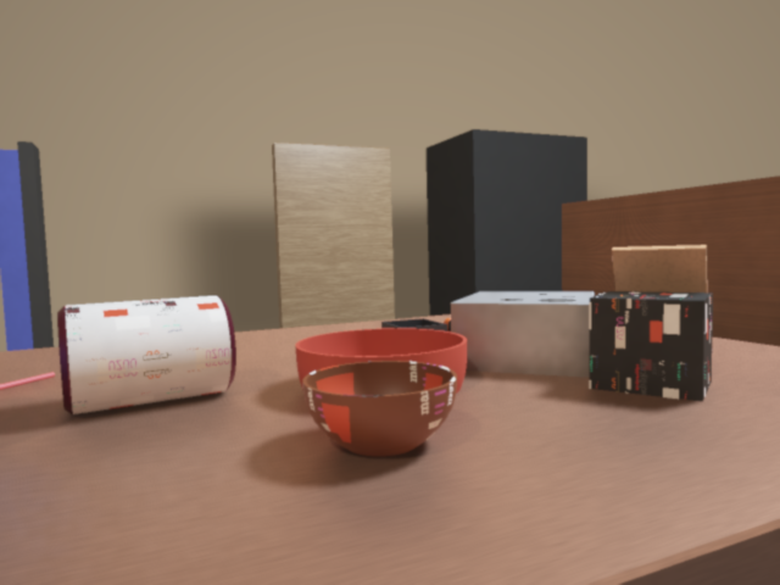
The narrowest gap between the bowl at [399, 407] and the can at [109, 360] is 102 mm.
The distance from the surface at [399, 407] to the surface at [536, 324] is 224 mm.
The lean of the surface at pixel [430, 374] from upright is 5 degrees.
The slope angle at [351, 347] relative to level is 86 degrees.
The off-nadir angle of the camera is 86 degrees.
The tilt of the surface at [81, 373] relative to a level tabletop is 84 degrees.
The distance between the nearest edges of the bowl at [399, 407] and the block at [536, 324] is 145 mm.
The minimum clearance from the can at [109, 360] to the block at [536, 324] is 182 mm.
